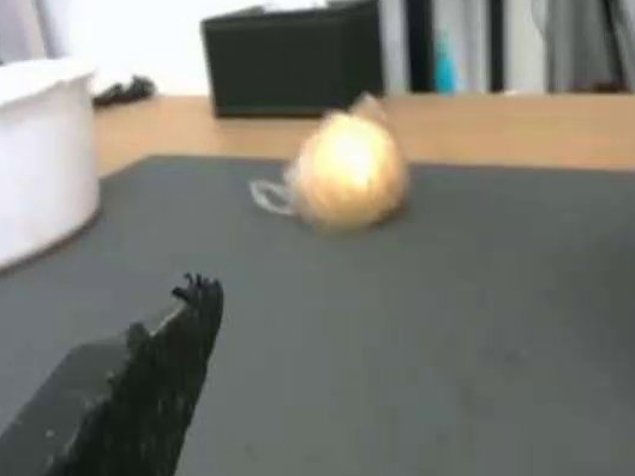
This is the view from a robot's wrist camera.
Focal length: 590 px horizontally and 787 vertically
Which of these two is further from the camera: the spot at pixel (52, 49), the spot at pixel (279, 409)? The more distant is the spot at pixel (52, 49).
i need the depth for the spot at pixel (420, 50) The depth is 93.3 cm.
What's the distance to the spot at pixel (295, 445) from the camera position? I'd estimate 26.6 cm.
How far into the scene is the spot at pixel (606, 116), counting from the camera? 60.3 cm.
Which is further into the scene, the spot at pixel (457, 11) or the spot at pixel (424, 431)? The spot at pixel (457, 11) is the farther one.
